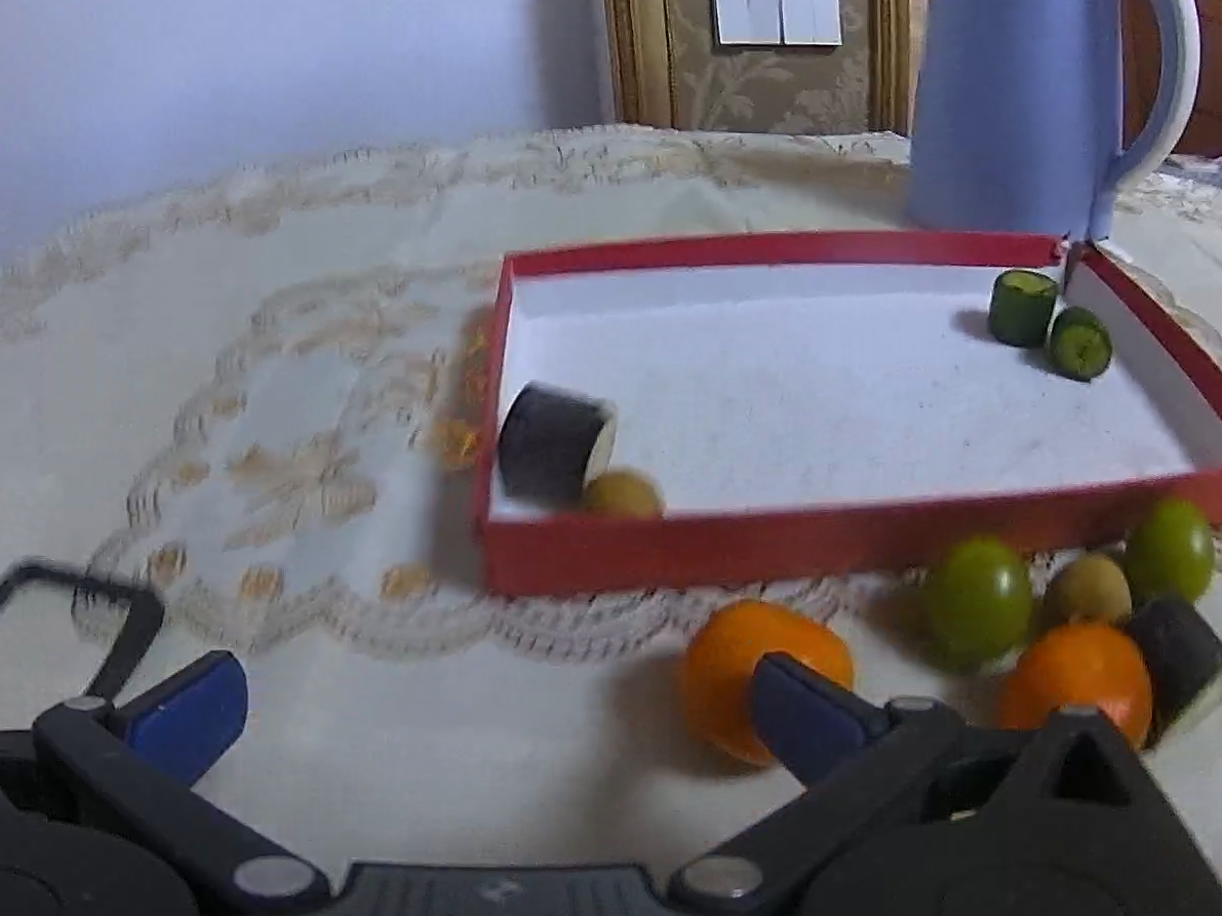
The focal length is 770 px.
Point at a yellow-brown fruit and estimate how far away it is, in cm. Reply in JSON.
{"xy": [623, 493], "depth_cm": 22.7}
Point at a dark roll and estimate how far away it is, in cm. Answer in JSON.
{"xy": [554, 440], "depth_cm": 24.3}
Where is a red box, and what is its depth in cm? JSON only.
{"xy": [872, 543], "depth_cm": 20.5}
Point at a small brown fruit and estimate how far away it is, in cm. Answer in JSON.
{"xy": [1088, 589], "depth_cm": 16.9}
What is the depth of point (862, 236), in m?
0.335
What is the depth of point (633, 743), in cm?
18.7
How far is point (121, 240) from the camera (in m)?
0.606
